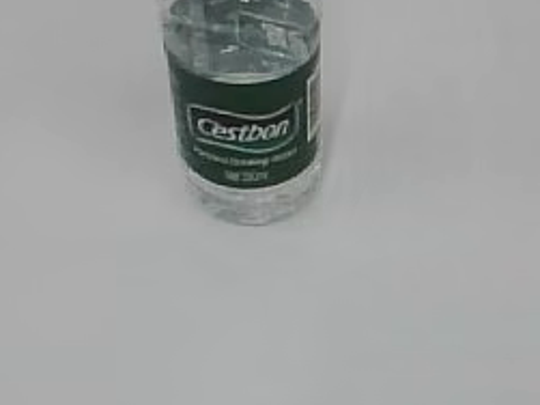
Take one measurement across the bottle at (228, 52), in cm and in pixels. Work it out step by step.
True size: about 5.3 cm
Edge pixels: (166, 52), (319, 52)
Size in pixels = 319 - 166 = 153 px
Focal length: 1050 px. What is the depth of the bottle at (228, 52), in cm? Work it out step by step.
Distance from the camera = focal length * true size / size in pixels = 1050 * 5.3 / 153 = 36.4 cm
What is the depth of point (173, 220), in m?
0.422
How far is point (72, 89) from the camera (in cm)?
46.4
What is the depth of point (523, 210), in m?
0.431
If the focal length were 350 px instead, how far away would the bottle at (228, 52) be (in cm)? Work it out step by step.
Distance from the camera = focal length * true size / size in pixels = 350 * 5.3 / 153 = 12.1 cm
